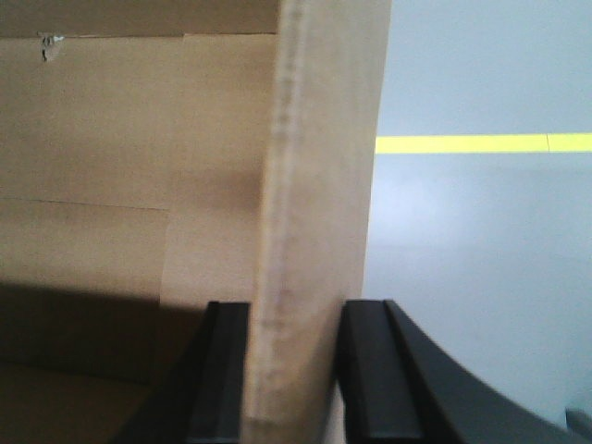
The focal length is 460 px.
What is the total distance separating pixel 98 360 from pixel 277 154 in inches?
12.96

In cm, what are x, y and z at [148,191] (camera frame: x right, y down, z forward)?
(-10.8, -1.1, 33.9)

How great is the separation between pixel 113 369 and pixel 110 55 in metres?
0.233

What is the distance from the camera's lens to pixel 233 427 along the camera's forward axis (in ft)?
0.218

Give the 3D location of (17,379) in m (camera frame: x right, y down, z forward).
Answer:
(-0.198, 0.124, 0.329)

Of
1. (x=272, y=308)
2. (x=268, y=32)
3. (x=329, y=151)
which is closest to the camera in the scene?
(x=272, y=308)

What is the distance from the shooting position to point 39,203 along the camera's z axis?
1.180ft

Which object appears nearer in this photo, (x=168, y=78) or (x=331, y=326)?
(x=331, y=326)

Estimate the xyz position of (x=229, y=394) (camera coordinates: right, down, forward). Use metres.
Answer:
(-0.010, 0.030, 0.073)

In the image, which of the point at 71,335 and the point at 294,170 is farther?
the point at 71,335

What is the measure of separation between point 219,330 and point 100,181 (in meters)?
0.291

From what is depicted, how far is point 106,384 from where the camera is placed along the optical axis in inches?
12.89

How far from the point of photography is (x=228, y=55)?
0.322 m

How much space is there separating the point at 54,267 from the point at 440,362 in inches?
13.60

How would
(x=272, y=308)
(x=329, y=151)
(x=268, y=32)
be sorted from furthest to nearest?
(x=268, y=32) > (x=329, y=151) > (x=272, y=308)

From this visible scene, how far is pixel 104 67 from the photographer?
34.8cm

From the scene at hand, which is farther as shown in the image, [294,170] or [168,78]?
[168,78]

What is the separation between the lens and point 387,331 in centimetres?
9.3

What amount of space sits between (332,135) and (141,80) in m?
0.287

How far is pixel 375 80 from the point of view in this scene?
0.557 feet

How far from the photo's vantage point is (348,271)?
0.124 meters

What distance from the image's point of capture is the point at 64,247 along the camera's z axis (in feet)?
1.150

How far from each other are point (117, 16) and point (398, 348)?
30.5 cm
